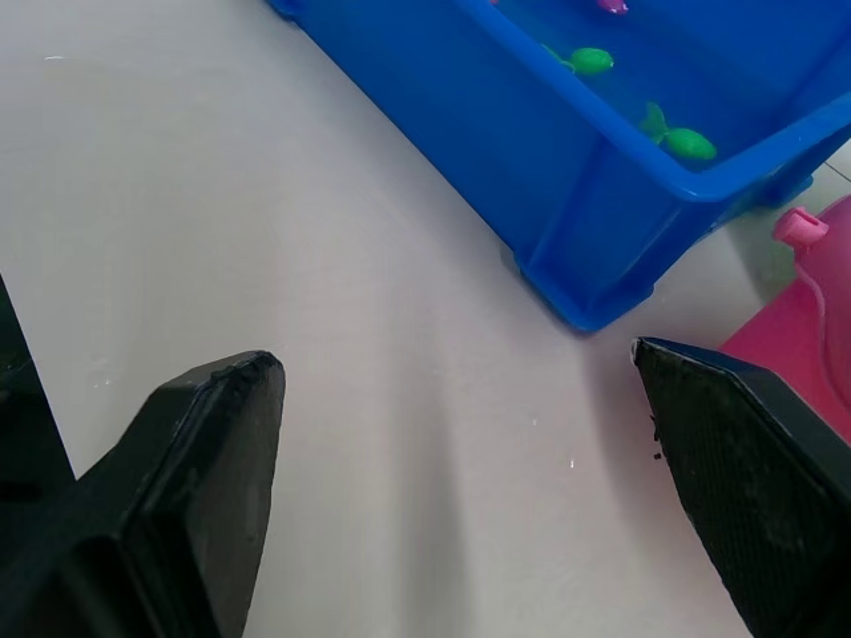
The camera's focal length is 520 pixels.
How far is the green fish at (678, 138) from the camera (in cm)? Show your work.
True span: about 4.2 cm
Edges: (647, 117), (709, 160)
Span in pixels = sqrt((709 - 647)^2 + (160 - 117)^2) = 75 px
Depth = focal length * true span / span in pixels = 520 * 4.2 / 75 = 29.1 cm
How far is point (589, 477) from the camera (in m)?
0.182
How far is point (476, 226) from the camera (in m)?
0.239
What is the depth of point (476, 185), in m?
0.236
